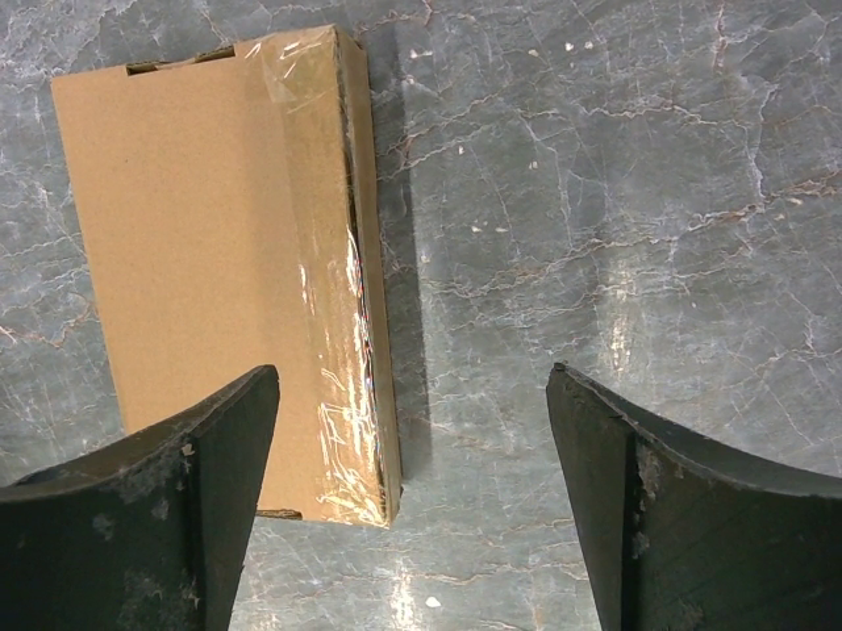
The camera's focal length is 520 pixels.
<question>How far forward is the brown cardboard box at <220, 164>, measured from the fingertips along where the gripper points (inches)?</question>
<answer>3.7 inches</answer>
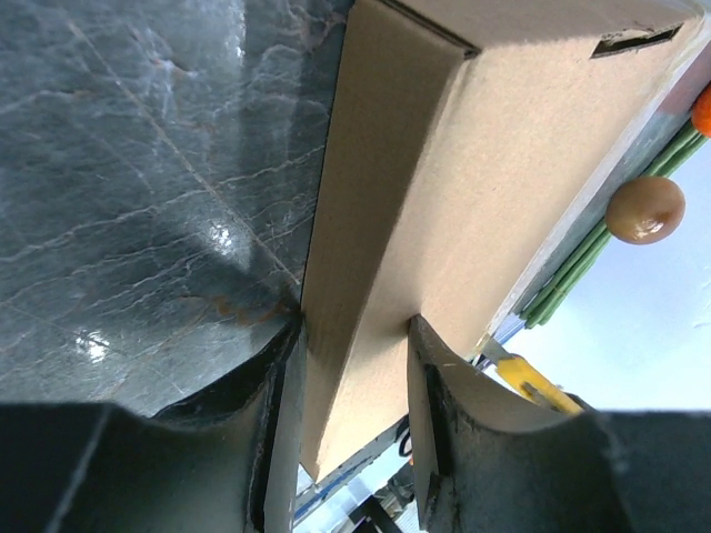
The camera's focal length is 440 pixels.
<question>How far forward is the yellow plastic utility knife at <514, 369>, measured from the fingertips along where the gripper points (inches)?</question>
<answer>1.5 inches</answer>
